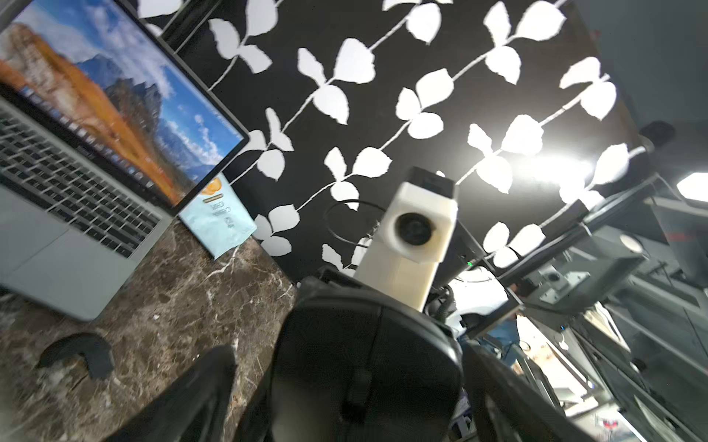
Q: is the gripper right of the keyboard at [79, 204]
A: Yes.
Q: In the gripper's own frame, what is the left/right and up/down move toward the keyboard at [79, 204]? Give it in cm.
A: Left 36.7 centimeters / down 5.4 centimeters.
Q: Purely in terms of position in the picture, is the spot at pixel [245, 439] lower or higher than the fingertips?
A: Lower.
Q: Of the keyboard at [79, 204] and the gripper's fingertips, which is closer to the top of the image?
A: The keyboard at [79, 204].
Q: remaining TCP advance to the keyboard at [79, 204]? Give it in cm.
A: 24.6 centimeters.
